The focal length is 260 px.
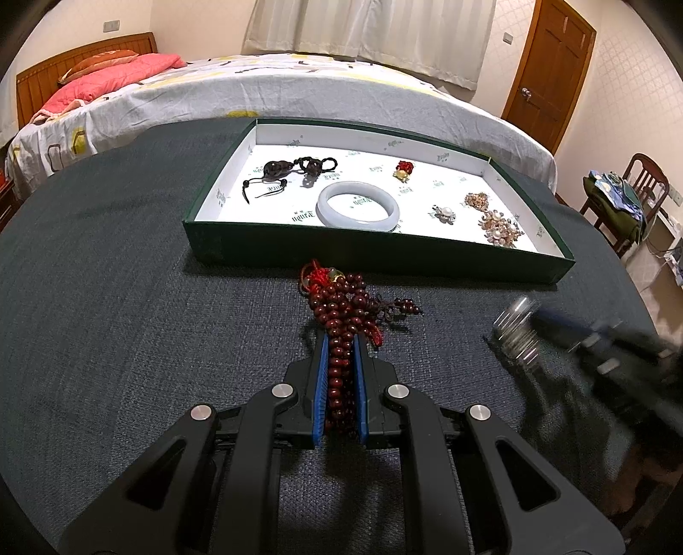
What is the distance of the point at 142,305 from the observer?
0.418ft

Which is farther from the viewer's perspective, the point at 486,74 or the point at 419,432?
the point at 486,74

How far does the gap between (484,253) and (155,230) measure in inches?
9.76

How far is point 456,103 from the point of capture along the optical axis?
1.487 feet

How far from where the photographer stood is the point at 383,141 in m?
0.298

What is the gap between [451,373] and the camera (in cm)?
13.3

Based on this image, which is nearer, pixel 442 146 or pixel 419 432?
pixel 419 432

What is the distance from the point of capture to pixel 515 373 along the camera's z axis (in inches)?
5.38

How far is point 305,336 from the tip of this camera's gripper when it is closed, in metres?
0.020

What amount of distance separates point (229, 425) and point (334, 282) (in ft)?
0.292

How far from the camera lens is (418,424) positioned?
0.062 metres

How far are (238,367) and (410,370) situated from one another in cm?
9.0

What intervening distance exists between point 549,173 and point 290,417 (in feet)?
2.733

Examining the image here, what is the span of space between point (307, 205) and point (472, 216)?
0.556 feet

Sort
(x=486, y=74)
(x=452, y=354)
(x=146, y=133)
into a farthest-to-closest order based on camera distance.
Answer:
1. (x=486, y=74)
2. (x=146, y=133)
3. (x=452, y=354)

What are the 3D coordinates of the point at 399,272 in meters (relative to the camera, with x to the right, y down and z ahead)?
(0.039, -0.002, 0.174)

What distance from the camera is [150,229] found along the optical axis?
16.9cm

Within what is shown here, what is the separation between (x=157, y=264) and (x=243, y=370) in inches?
3.94

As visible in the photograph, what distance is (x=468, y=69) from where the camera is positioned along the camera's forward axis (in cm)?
130.1

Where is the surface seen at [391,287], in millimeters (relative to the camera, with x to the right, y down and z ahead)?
(32, 7, 168)

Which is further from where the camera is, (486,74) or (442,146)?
(486,74)

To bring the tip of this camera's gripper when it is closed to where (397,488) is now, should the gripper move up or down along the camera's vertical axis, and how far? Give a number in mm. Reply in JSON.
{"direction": "down", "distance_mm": 63}

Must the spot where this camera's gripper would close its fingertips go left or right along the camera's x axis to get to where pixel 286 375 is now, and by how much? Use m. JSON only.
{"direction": "left", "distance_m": 0.020}

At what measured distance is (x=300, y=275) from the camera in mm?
155

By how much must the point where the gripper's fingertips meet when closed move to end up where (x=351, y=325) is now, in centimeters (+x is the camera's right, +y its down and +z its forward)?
(0.5, -1.1, -0.8)

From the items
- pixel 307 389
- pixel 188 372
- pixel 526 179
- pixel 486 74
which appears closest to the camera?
pixel 307 389

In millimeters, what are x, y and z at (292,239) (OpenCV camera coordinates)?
(-28, -21, 145)
